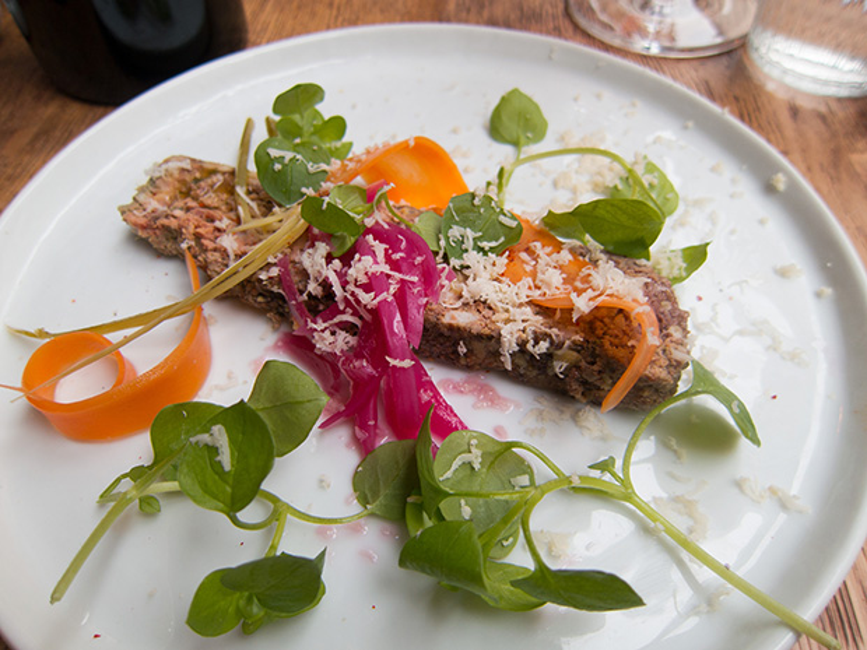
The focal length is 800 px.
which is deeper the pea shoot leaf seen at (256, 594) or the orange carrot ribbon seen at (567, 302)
The orange carrot ribbon is further away.

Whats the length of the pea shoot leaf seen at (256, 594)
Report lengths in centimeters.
I'd guess 3.0 centimeters.

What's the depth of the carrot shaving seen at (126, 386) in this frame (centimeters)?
I'd estimate 20.8 centimeters.

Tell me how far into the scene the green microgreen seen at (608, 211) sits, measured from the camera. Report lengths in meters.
0.225 meters, roughly.

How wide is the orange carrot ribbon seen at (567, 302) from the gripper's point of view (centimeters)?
Roughly 1.7 centimeters.

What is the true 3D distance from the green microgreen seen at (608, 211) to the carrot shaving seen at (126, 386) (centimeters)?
Somewhere around 13.8 centimeters.

